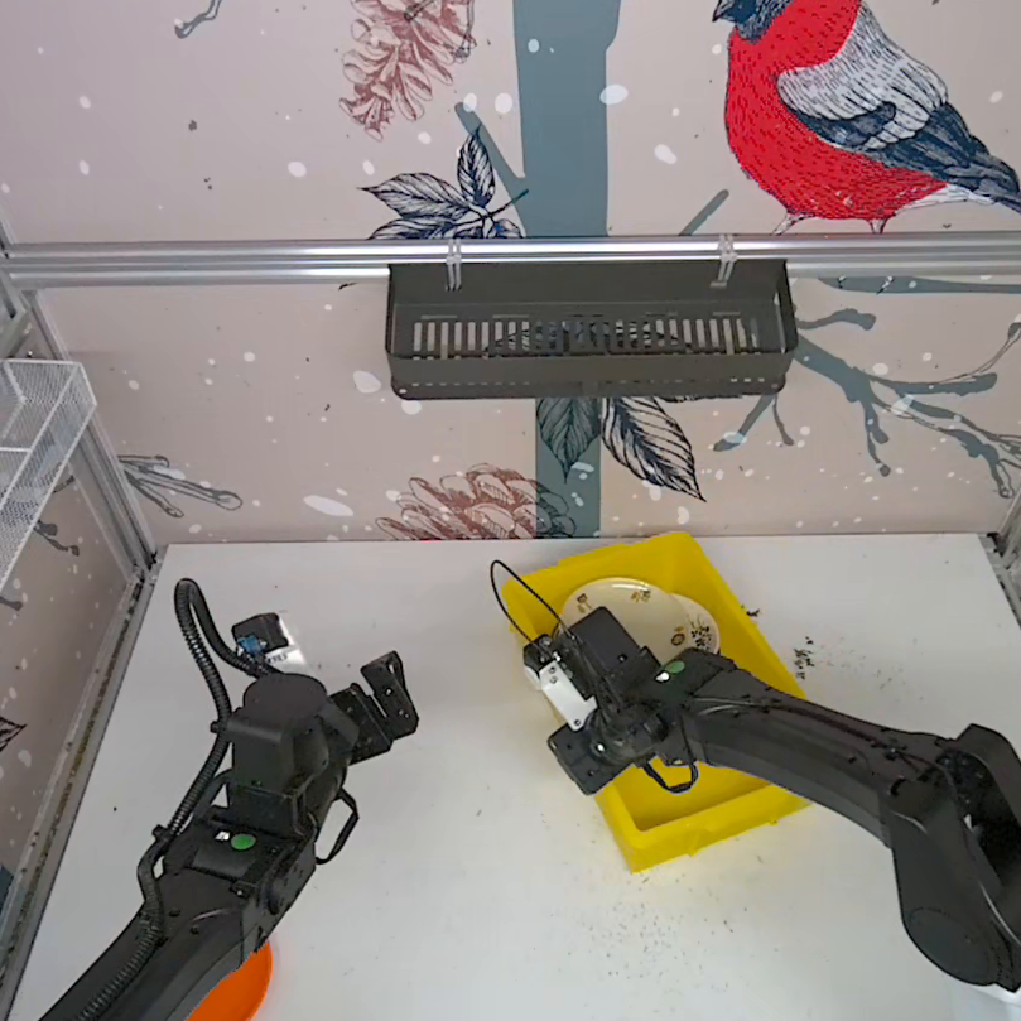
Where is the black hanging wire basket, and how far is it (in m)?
(462, 331), 0.969 m
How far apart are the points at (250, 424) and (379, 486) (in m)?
0.182
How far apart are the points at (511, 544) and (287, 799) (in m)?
0.717
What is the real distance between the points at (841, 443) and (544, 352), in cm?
40.4
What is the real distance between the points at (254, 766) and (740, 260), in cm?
69.7
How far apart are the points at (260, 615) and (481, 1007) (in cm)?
42.4
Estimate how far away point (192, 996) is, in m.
0.541
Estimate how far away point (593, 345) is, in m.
1.092
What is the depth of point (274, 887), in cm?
59.8
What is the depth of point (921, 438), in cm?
118.0
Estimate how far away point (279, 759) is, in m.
0.610
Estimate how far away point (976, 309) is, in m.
1.039
